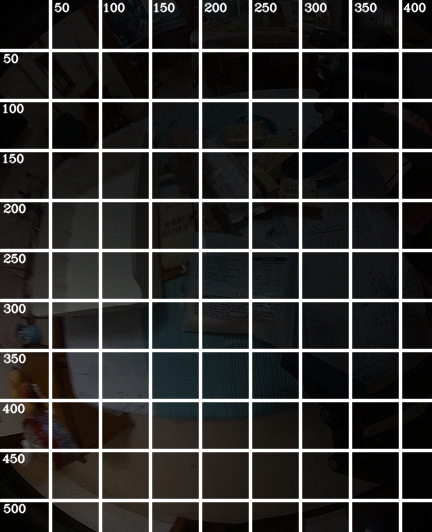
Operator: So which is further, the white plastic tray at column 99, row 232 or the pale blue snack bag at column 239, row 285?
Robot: white plastic tray
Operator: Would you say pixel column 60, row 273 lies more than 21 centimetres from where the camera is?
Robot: Yes.
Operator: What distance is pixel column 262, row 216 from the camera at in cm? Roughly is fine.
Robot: 29
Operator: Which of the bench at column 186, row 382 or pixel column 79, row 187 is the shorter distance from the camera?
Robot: bench at column 186, row 382
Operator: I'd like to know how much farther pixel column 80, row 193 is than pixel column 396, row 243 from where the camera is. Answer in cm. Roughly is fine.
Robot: 13
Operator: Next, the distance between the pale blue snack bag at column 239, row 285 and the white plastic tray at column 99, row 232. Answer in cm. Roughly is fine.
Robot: 29
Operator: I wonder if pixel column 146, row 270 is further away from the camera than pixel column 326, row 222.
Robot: No.
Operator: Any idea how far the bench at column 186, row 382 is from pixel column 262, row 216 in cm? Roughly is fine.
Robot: 26
